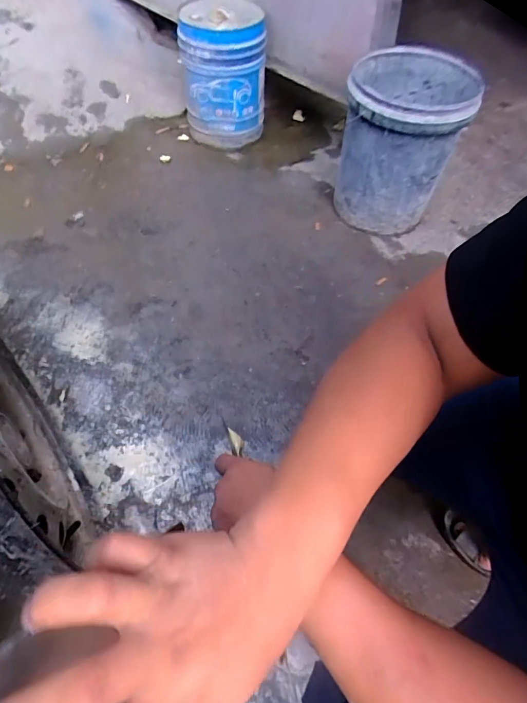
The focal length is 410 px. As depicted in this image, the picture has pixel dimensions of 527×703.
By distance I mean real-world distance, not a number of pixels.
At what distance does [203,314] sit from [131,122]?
38.38 inches

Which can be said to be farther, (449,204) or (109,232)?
(449,204)

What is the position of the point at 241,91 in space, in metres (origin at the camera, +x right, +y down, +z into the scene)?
(-0.068, -0.796, 1.251)

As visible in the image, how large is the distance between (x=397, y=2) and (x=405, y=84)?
18.1cm

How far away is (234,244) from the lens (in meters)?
1.175

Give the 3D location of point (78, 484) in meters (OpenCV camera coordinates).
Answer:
(-0.305, 0.219, 0.673)

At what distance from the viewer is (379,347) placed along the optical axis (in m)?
0.318

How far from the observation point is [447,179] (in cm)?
134.8

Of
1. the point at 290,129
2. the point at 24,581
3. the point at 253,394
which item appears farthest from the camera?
the point at 290,129

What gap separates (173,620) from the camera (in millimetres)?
196

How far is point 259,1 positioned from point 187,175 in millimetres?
604

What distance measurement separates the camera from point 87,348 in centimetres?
95.2

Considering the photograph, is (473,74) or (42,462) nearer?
(42,462)

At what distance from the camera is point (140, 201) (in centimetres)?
119.4

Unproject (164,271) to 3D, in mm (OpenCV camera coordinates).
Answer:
(-265, -213, 1091)

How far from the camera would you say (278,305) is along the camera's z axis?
103.3 cm

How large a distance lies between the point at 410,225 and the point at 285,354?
1.930ft

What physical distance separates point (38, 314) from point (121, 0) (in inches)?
69.80

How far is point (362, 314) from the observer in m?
1.048

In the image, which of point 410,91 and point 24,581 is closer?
point 24,581

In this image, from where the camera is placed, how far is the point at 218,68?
1.231m

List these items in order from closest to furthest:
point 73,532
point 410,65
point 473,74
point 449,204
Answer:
point 73,532 < point 473,74 < point 410,65 < point 449,204

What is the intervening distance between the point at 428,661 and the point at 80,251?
1.156m
